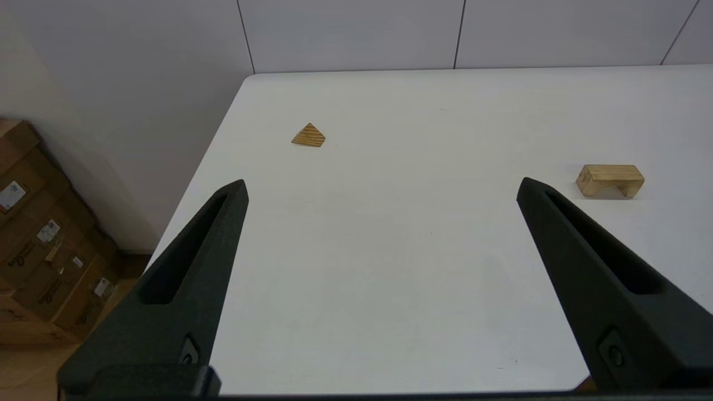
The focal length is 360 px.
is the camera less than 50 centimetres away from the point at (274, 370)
Yes.
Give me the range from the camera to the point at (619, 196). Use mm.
Approximately 452 millimetres.
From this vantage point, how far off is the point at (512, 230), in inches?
Approximately 16.4 inches.
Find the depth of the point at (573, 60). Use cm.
Approximately 70.3 centimetres.
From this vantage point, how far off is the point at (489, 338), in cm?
Approximately 32.6 centimetres.
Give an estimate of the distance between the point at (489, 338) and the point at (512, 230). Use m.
Approximately 0.141 metres.
